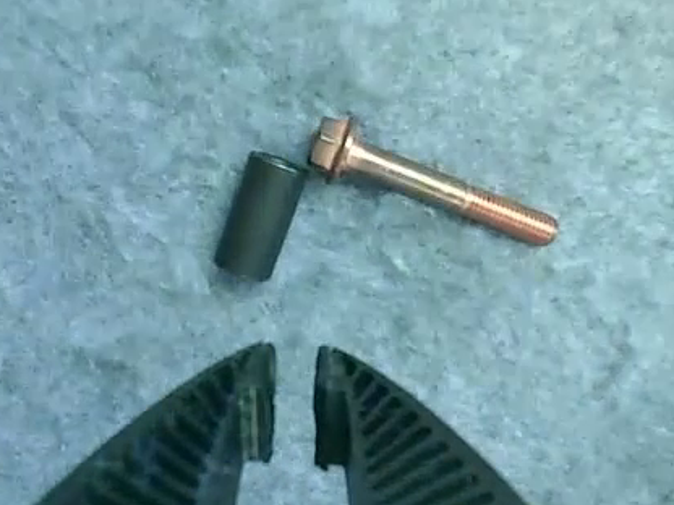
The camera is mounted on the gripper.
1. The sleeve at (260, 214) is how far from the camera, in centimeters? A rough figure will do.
21
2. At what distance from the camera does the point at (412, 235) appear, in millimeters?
221
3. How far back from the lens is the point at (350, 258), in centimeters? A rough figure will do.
22
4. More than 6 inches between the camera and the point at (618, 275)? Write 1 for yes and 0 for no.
1
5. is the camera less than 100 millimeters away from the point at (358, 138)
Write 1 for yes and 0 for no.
0
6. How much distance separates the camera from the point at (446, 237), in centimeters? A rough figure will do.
22
